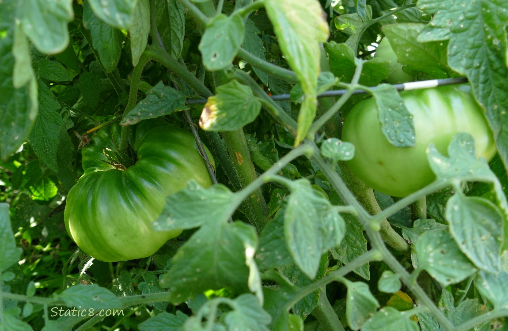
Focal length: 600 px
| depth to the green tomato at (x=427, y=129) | 37.2 centimeters |
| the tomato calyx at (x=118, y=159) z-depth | 49.0 centimeters |
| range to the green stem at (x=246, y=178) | 46.3 centimeters |
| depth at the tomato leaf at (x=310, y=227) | 31.5 centimeters |
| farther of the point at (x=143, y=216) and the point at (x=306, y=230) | the point at (x=143, y=216) |
